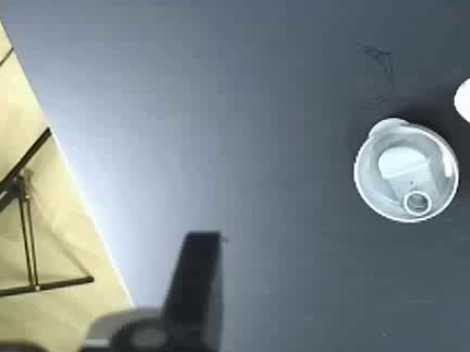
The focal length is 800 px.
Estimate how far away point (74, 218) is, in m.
1.677
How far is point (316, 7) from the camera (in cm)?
63.6
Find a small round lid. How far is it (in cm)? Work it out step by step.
Position in the image: (406, 169)
Endpoints: (360, 148), (453, 198)
Span in pixels = √((453 − 360)² + (198 − 148)²) = 106 px
True span ≈ 9.0 cm
Distance from the camera = focal length × true span ÷ span in pixels = 800 × 9.0 ÷ 106 = 67.9 cm
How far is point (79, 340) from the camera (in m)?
1.858
